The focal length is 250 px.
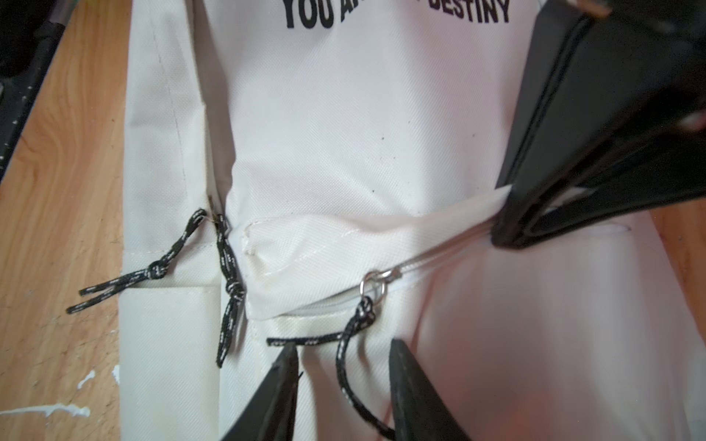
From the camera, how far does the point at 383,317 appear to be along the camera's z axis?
99 mm

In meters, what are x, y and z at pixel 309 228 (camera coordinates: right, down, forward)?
(-0.015, 0.006, 0.107)

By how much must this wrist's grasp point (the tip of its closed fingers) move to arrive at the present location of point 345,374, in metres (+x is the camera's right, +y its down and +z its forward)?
(0.001, 0.009, 0.004)

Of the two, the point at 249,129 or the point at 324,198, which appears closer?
the point at 324,198

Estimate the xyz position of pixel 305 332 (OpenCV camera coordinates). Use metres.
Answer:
(-0.017, 0.048, 0.105)

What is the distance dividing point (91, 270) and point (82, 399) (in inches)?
2.82

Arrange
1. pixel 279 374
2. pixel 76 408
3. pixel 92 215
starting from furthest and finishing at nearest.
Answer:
pixel 92 215
pixel 76 408
pixel 279 374

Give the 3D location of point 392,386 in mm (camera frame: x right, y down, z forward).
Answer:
(17, 59, 90)

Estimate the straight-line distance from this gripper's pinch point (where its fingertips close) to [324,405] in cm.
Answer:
2.3

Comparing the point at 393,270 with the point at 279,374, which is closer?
the point at 279,374

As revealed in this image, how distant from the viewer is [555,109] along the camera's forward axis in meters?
0.066

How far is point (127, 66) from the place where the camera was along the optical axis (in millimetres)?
197

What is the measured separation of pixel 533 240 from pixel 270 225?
0.383ft

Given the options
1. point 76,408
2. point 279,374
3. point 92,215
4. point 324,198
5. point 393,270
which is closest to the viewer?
point 279,374

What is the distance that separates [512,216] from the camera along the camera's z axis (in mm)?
92

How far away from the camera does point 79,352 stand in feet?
0.499

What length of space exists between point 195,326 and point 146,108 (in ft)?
0.430

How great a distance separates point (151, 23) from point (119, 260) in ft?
0.468

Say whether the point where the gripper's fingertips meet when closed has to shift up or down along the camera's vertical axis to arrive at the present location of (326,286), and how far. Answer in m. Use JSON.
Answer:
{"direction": "up", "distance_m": 0.022}

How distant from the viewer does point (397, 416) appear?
82 millimetres

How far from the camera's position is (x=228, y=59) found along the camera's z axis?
153 millimetres

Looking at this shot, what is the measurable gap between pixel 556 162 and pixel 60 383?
0.265 metres

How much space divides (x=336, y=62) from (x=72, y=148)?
19.9cm

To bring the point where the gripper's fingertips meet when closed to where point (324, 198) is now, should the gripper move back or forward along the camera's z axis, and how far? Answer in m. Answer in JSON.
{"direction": "forward", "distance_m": 0.027}

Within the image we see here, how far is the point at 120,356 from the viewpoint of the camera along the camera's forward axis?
154mm

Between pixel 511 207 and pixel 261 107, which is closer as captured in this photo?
pixel 511 207

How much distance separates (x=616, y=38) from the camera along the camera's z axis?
0.166 ft
